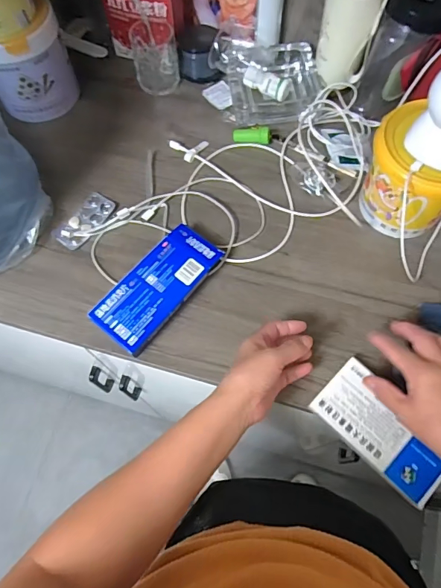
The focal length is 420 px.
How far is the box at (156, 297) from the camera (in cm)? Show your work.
Edge pixels: (199, 234), (110, 337)
Actual size: about 17.4 cm
Size in pixels = sqrt((199 - 110)^2 + (337 - 234)^2) = 136 px
Distance = focal length * actual size / size in pixels = 420 * 17.4 / 136 = 53.7 cm
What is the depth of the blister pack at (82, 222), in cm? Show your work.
Edge pixels: (109, 198), (62, 245)
Actual size: about 9.5 cm
Size in pixels = sqrt((109 - 62)^2 + (245 - 198)^2) = 66 px
Distance = focal length * actual size / size in pixels = 420 * 9.5 / 66 = 60.5 cm
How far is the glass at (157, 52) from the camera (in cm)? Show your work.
Edge pixels: (149, 19), (161, 96)
Actual size: about 12.6 cm
Size in pixels = sqrt((161 - 149)^2 + (96 - 19)^2) = 78 px
Distance = focal length * actual size / size in pixels = 420 * 12.6 / 78 = 67.8 cm
